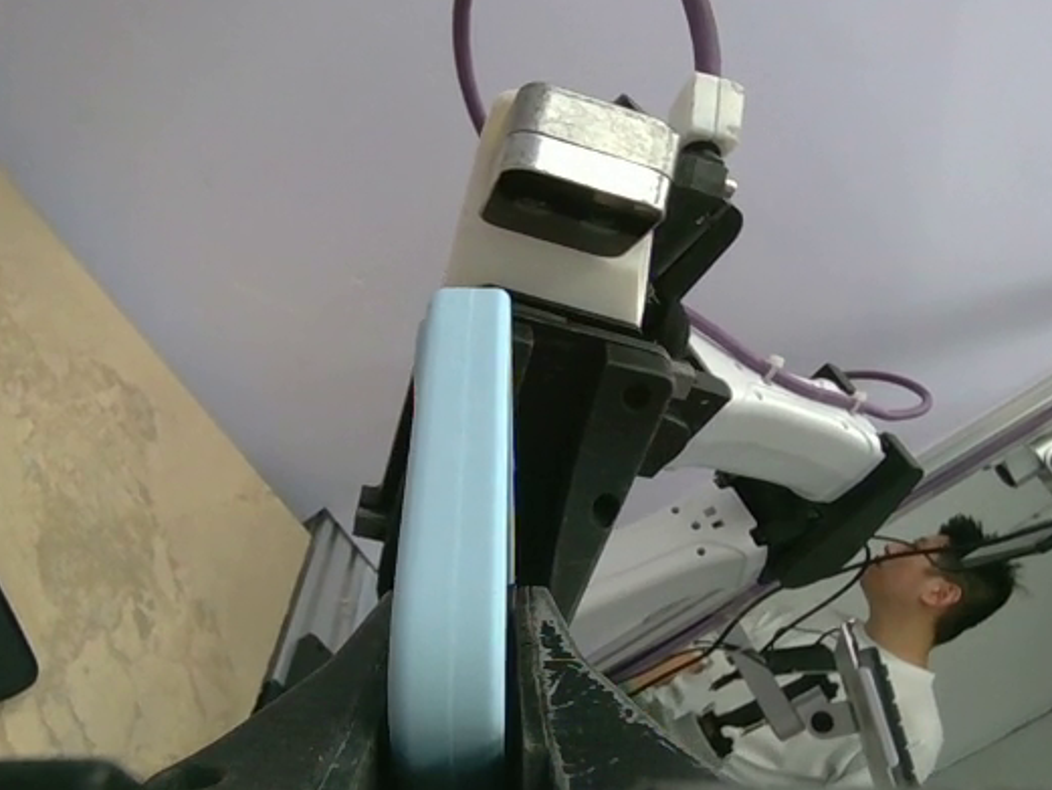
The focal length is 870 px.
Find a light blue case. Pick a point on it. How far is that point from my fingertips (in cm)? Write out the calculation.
Where the fingertips would meet: at (471, 606), depth: about 14.8 cm
Light blue case: at (449, 677), depth: about 8.7 cm
Ahead = object depth - fingertip depth = 8.7 - 14.8 = -6.1 cm
Right of the fingertips: about 0.1 cm
Down from the fingertips: about -0.3 cm
Total distance = sqrt(ahead^2 + right^2 + down^2) = sqrt((-6.1)^2 + 0.1^2 + (-0.3)^2) = 6.1 cm
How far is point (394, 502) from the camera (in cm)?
27.7
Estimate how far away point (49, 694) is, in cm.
42.3
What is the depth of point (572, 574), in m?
0.245
